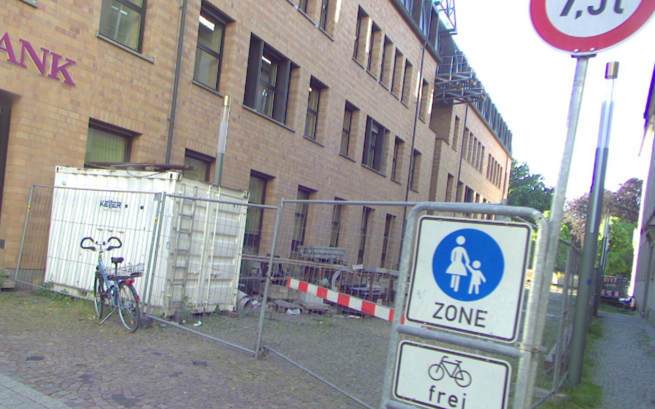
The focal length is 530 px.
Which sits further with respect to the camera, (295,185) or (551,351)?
(295,185)

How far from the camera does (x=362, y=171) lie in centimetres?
2364

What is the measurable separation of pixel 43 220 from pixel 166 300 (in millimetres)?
3486

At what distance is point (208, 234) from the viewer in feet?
30.4

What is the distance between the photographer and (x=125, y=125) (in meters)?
11.6

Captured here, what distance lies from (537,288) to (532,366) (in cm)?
37

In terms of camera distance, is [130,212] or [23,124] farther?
[23,124]

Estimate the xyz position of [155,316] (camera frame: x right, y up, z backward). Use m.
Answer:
(-2.61, -1.63, -7.65)

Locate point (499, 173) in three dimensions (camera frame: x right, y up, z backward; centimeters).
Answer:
(1595, 265, -5267)

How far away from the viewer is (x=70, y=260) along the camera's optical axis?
918 centimetres

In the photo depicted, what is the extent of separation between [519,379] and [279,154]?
36.9 feet

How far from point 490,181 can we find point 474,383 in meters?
43.8

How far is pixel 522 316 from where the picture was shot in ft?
8.67

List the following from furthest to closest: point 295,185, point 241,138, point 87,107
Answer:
point 295,185 > point 241,138 > point 87,107

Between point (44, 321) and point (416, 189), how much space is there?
25.6 m

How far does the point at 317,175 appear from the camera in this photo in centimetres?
1996

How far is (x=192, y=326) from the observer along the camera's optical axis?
318 inches

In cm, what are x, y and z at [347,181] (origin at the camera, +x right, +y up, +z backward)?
(75, 90, -2232)

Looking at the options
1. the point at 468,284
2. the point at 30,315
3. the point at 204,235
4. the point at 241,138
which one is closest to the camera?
the point at 468,284

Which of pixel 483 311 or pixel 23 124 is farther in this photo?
pixel 23 124

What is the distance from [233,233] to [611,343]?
11072mm

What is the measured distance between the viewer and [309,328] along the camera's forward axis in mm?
9634

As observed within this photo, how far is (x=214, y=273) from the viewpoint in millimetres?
9507
